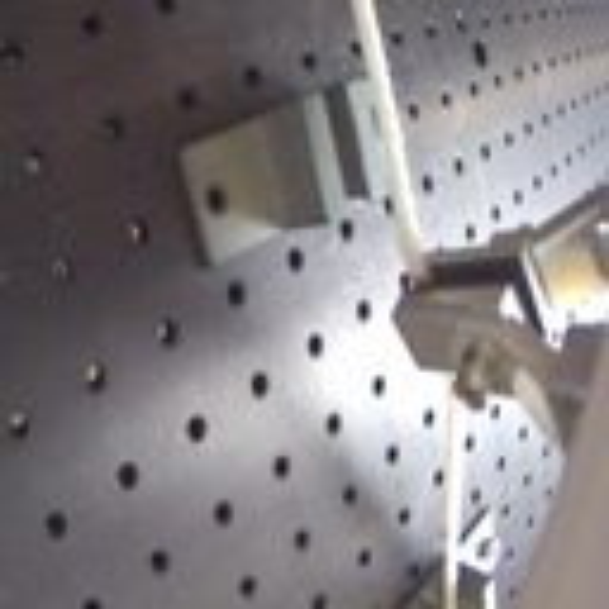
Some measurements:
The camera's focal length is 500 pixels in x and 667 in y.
Work out how far point 83,216 is from the camera's viewpoint.
=> 0.131 meters
What is the distance between point 440,435 and point 406,126, measured point to point?
=> 0.106 meters
I need to know which is nearer the camera, point 440,435 or point 544,135.
=> Point 440,435
Along the viewing direction, how far away is point 130,487?
=> 0.143 meters
please estimate depth for point 492,549
=> 0.250 meters
is point 406,126 nearer to camera compared to point 130,35
Yes or no?
=> No
